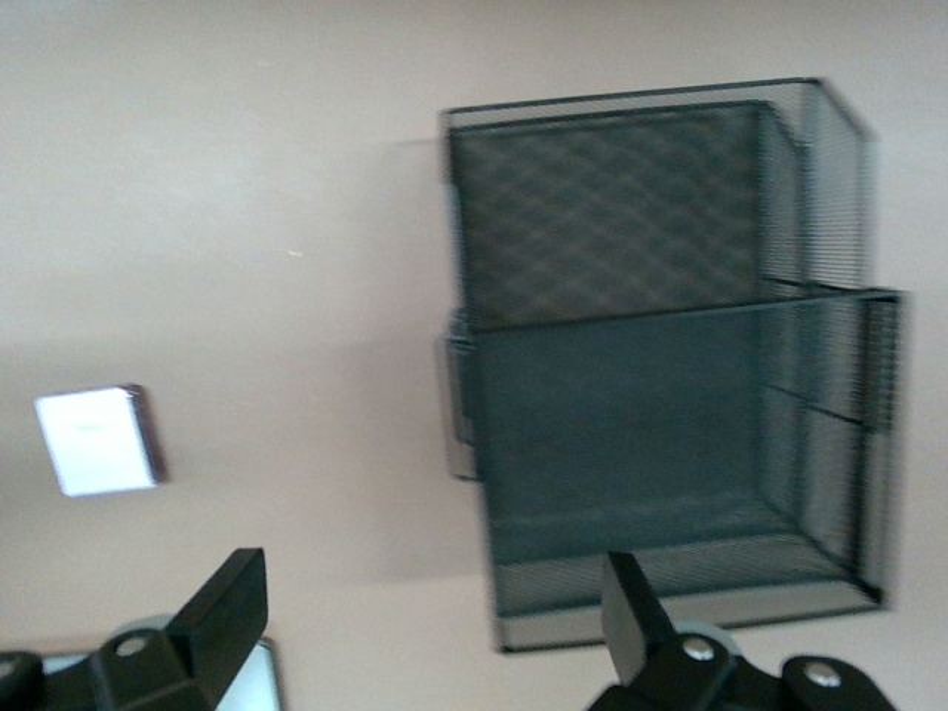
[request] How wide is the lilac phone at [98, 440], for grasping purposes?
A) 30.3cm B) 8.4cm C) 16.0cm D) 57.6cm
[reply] B) 8.4cm
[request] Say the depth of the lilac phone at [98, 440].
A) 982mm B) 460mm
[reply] B) 460mm
